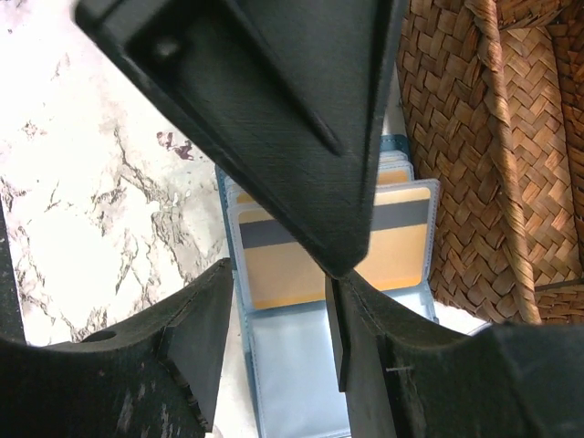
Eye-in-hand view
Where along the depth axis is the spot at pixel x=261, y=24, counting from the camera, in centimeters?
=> roughly 7.0 centimeters
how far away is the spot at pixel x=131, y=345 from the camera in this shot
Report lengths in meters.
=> roughly 0.066 meters
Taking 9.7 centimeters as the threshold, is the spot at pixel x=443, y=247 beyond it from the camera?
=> yes
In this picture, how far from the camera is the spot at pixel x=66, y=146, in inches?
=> roughly 7.1 inches
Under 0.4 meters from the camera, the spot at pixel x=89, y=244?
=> yes
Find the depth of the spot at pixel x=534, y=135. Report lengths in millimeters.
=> roughly 202 millimeters
